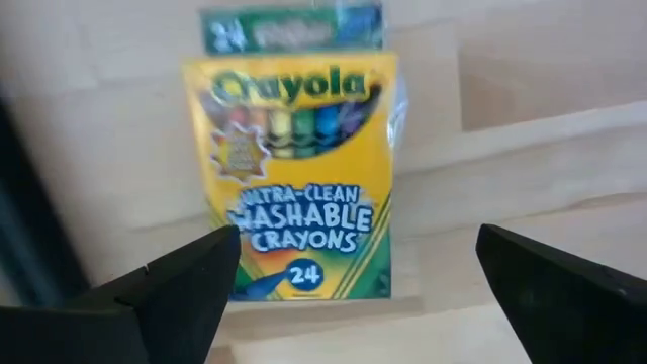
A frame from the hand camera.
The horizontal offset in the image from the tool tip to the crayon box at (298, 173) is 2 centimetres left.
